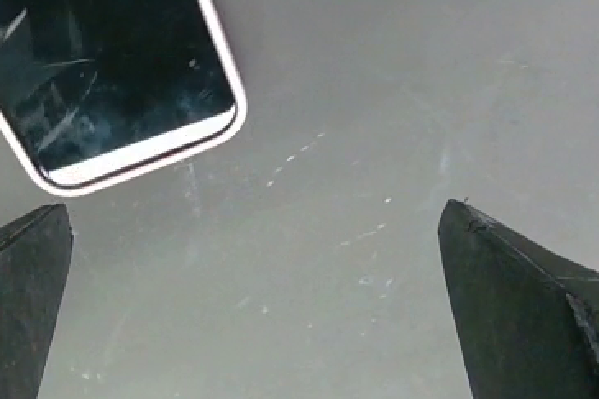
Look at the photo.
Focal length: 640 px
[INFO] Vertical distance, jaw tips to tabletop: 0.08 m
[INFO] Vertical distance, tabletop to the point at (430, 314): 0.00 m
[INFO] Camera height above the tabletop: 0.20 m
